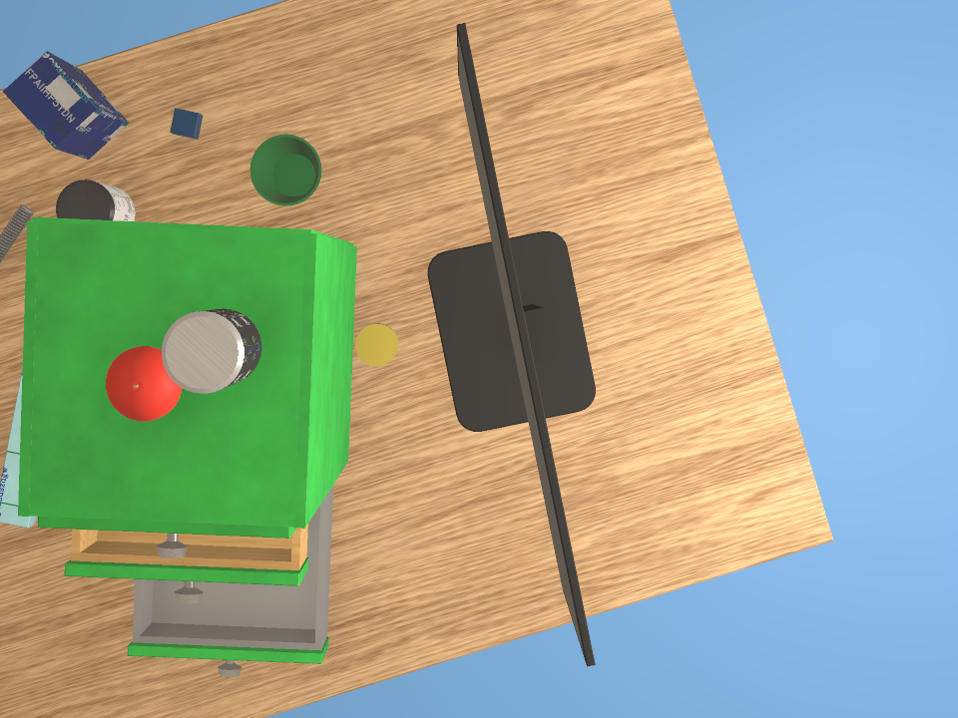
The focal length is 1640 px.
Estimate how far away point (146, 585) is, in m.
1.920
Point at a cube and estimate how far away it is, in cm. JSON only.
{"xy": [186, 124], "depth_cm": 192.1}
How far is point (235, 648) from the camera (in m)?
1.885
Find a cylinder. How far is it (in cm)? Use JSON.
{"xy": [376, 344], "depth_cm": 192.7}
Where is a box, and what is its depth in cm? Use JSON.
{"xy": [66, 107], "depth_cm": 178.7}
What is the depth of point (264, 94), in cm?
195.0
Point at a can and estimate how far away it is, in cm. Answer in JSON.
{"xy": [94, 202], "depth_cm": 183.3}
